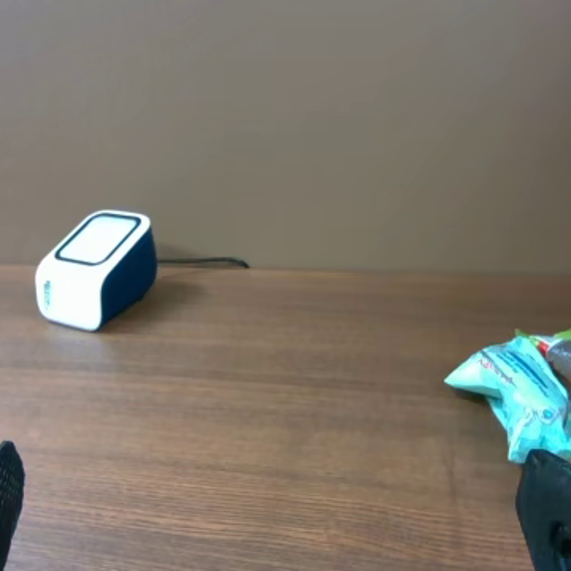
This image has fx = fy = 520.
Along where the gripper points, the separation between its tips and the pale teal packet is 9.1 inches.
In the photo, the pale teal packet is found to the right of the gripper.
